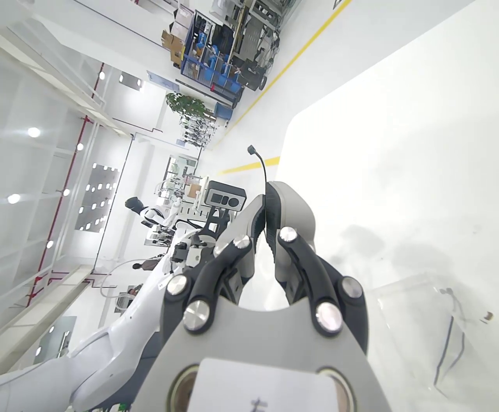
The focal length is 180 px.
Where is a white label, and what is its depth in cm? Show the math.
Location: (226, 385)
Edge pixels: (194, 385), (334, 385)
Size in the image = 334 - 194 = 140 px
Real size ≈ 3.6 cm
Depth = focal length · real size / size in the image = 180 · 3.6 / 140 = 4.6 cm
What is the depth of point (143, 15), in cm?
389.6
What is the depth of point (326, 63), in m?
1.696
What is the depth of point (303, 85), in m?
1.978
